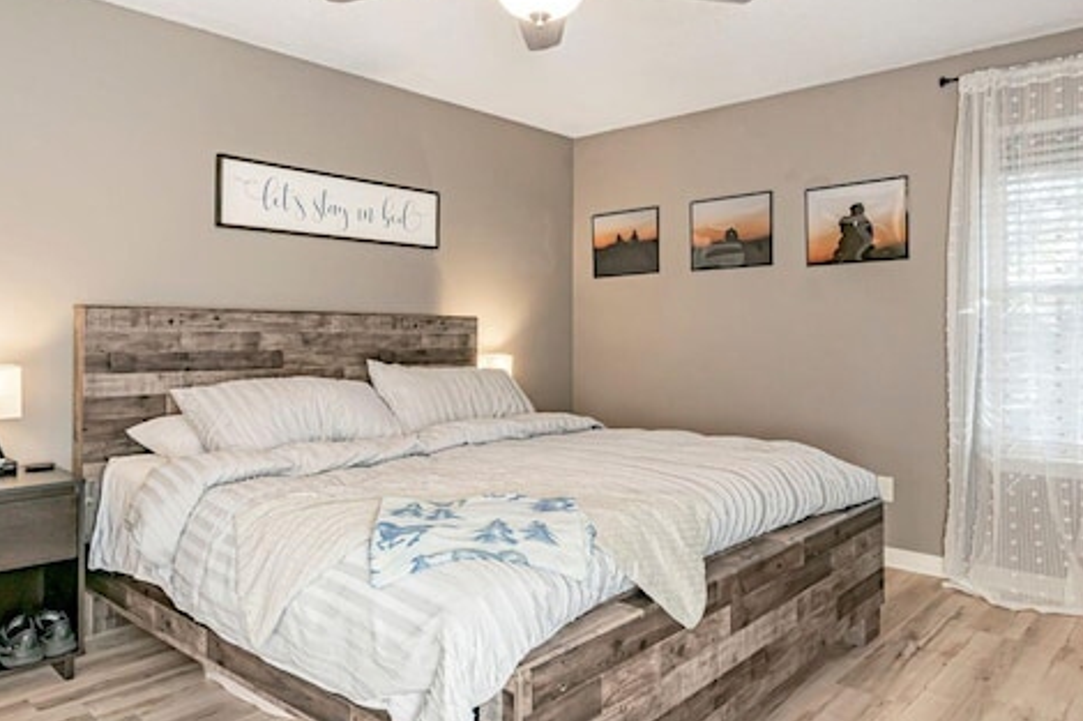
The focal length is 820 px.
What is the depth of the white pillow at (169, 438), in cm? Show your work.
Edge pixels: (125, 431), (203, 452)
Physical size ~ 31.0 cm
Apparent size = sqrt((203 - 125)**2 + (452 - 431)**2) = 81 px
Depth = focal length * physical size / apparent size = 820 * 31.0 / 81 = 313.8 cm
